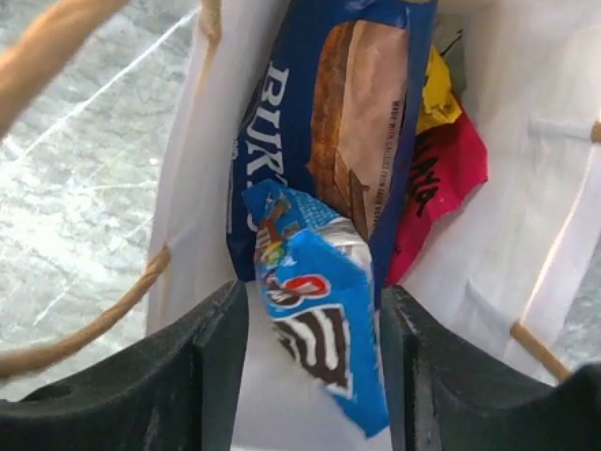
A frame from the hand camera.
**Question:** How far forward must the end effector still travel before its fingertips draw even with the blue packet located at 322,299? In meters, please.
**Answer:** 0.005 metres

**Question:** Is the pointing axis of your fingers within 0.028 metres of the blue packet located at 322,299?
**Answer:** yes

